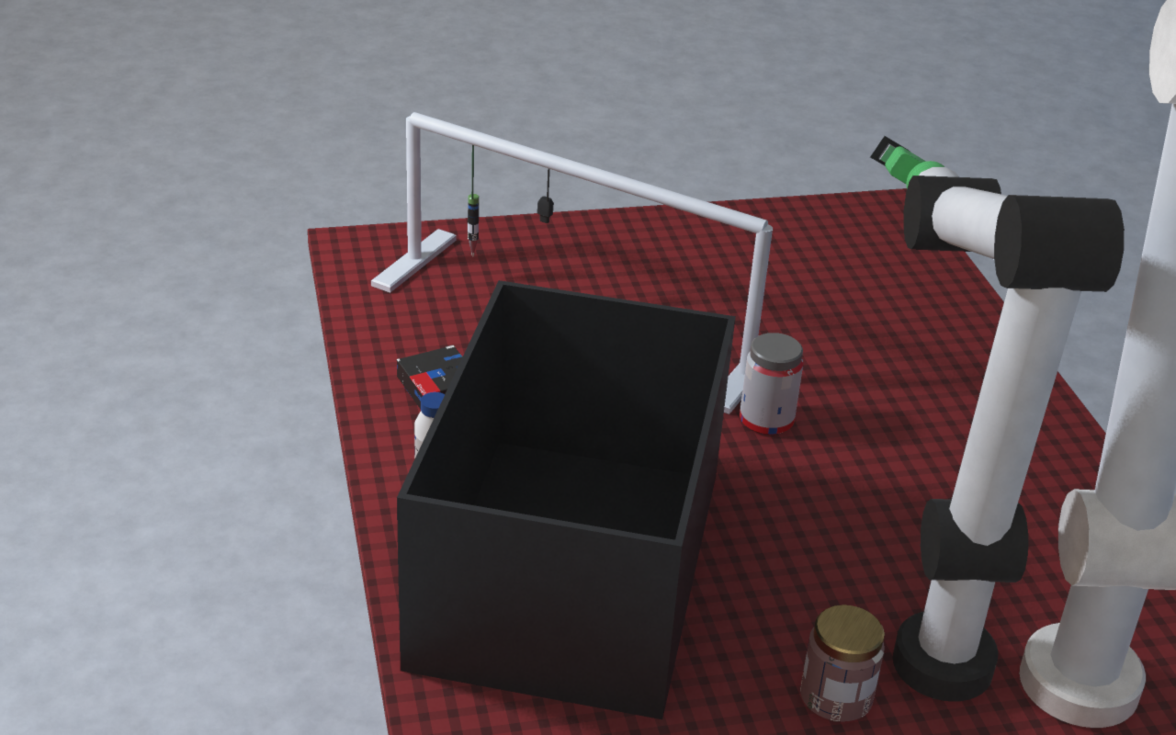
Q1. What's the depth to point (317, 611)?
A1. 2.91 m.

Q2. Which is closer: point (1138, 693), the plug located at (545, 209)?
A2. Point (1138, 693).

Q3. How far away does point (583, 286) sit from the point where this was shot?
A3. 2.19 m.

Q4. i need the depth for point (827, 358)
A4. 2.08 m.

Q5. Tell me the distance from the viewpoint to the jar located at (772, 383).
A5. 1.89 m.

